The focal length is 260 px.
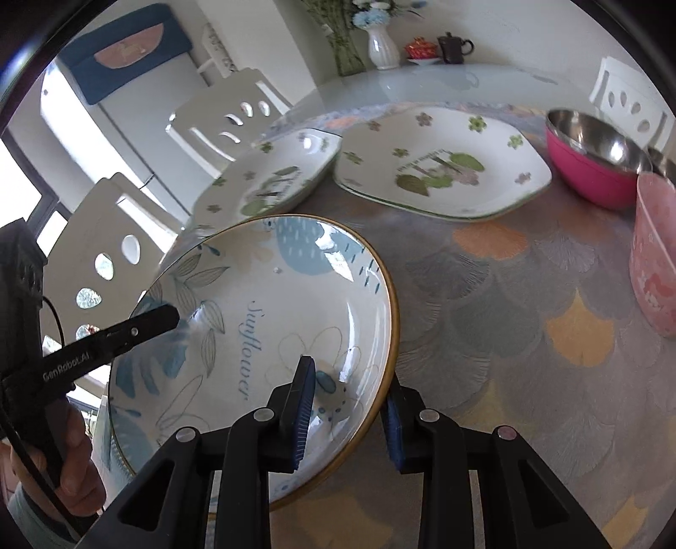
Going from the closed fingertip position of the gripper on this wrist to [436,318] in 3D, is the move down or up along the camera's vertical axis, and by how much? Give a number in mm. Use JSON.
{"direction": "up", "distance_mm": 25}

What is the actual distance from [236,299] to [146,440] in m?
0.129

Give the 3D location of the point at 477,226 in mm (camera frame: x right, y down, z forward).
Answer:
(103, -56, 171)

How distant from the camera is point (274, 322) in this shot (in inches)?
6.42

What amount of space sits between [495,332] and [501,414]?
4.7 cm

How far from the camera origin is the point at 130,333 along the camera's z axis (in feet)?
0.423

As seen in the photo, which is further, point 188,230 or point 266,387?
point 188,230

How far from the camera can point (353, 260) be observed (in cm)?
14.3

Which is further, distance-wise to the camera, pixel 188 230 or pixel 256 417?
pixel 188 230

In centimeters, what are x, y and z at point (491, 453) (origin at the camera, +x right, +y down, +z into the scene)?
(4.7, 4.7, 6.0)

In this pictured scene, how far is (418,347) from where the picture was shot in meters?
0.143

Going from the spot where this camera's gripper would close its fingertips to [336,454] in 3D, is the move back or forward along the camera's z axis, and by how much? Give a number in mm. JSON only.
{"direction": "back", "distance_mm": 46}

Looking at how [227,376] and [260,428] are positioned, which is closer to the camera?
[260,428]

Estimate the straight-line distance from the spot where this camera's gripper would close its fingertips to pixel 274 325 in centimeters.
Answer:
5.7

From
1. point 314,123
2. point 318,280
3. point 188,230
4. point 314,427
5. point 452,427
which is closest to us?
point 452,427

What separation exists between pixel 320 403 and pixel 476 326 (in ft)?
0.318

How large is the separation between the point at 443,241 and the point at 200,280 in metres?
0.191

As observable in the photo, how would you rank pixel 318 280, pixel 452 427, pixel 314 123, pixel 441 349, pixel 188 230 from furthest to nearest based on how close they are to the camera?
pixel 314 123 > pixel 188 230 > pixel 318 280 > pixel 441 349 > pixel 452 427

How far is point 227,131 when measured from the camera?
0.478m

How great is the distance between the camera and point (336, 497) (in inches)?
4.43

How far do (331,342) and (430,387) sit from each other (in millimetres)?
59

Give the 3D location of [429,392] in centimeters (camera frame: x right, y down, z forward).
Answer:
(4.8, 4.9, 12.8)

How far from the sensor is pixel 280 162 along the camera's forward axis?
30.5 cm

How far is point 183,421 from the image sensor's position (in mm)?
134

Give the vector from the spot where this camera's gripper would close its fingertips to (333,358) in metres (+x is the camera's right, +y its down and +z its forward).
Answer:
(-0.004, -0.007, 0.003)

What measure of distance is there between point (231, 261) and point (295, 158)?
0.184 m

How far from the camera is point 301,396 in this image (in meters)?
0.089
